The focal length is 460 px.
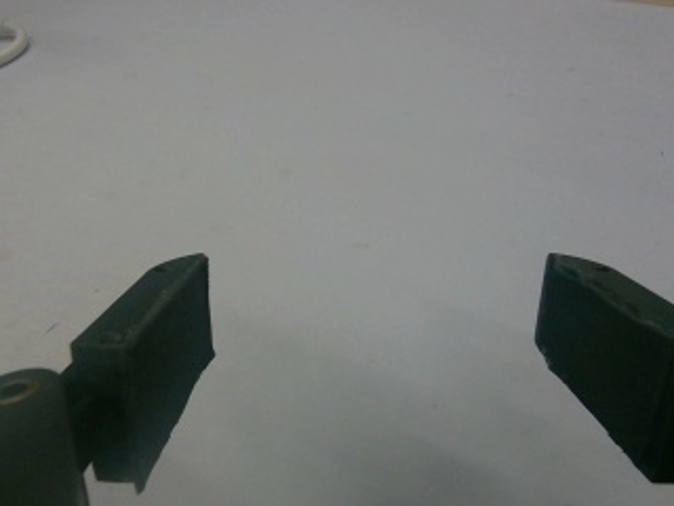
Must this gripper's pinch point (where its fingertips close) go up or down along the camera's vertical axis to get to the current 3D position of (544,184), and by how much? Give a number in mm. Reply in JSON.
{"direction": "up", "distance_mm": 36}

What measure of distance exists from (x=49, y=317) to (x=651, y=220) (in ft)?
0.755

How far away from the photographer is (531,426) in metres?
0.127

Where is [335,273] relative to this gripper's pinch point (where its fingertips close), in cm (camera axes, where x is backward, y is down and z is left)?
(-5.7, 0.1, 0.8)

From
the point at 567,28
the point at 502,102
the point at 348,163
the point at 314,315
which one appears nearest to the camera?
the point at 314,315

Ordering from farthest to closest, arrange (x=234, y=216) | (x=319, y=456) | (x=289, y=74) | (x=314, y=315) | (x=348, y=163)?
(x=289, y=74) → (x=348, y=163) → (x=234, y=216) → (x=314, y=315) → (x=319, y=456)

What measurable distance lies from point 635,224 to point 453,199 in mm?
70

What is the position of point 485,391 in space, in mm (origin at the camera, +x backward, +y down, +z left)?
(-135, 41, -44)

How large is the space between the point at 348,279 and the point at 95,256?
0.102 meters

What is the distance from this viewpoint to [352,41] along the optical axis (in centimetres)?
31.9

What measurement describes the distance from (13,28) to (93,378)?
15.62 inches

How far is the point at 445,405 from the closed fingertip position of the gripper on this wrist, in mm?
49

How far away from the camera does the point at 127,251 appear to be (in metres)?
0.182

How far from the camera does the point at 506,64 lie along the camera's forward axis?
28.0 centimetres

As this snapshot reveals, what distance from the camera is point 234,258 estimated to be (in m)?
0.177

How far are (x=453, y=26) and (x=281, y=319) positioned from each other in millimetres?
272

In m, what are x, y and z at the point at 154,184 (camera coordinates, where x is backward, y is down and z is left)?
(-0.212, -0.032, 0.085)

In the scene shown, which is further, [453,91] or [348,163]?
[453,91]

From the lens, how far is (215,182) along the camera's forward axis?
0.211 m

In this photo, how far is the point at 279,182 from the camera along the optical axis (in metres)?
0.209

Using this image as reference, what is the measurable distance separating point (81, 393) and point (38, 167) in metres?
0.211

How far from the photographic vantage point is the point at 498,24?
0.327 metres

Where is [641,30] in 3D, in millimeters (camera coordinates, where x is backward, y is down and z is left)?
(-305, -149, -203)

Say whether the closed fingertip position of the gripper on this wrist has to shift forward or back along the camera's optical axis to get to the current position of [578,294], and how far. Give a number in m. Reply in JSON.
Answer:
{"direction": "back", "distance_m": 0.029}

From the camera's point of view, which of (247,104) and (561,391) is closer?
(561,391)

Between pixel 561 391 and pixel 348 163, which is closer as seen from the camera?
pixel 561 391

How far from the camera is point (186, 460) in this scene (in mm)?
124
